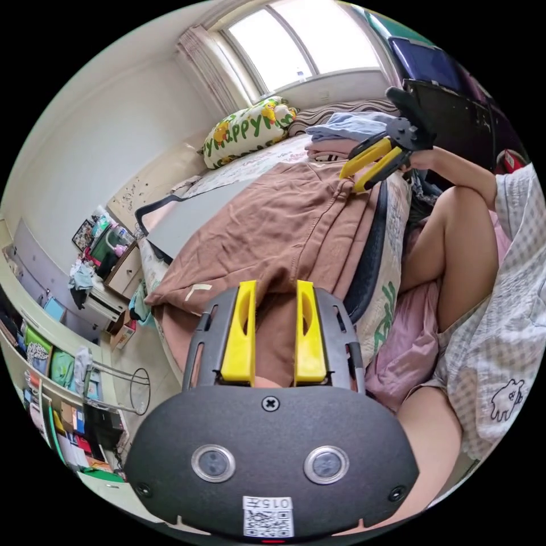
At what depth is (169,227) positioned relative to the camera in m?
0.860

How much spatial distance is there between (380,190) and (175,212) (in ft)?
4.609

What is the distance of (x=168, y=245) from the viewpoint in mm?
623

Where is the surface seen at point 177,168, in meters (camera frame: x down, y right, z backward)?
(-1.648, -1.461, -1.795)

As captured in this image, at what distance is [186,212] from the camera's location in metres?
0.869

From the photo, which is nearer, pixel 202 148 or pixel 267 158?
pixel 267 158

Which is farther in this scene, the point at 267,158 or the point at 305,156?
the point at 267,158

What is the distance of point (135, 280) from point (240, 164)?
174.9 cm

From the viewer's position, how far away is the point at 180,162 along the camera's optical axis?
1.787m

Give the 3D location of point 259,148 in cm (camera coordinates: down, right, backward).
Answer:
(-147.3, -18.0, -144.9)

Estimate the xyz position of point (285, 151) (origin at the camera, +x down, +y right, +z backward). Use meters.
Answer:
(-0.835, 0.068, -0.857)

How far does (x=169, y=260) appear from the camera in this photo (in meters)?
0.527

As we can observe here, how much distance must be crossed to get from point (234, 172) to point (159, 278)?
98.3 centimetres

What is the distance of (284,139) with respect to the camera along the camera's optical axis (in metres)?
1.358

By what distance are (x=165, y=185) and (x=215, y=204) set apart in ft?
6.628

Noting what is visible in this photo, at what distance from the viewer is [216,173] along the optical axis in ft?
4.923

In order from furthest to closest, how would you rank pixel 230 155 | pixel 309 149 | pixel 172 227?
pixel 230 155 → pixel 172 227 → pixel 309 149

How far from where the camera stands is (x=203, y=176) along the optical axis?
1.783m

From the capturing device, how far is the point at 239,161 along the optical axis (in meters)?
1.327

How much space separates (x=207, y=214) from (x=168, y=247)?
0.736 ft

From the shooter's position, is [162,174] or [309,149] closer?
[309,149]

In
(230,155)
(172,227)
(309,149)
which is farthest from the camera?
(230,155)

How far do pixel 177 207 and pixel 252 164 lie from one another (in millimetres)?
847
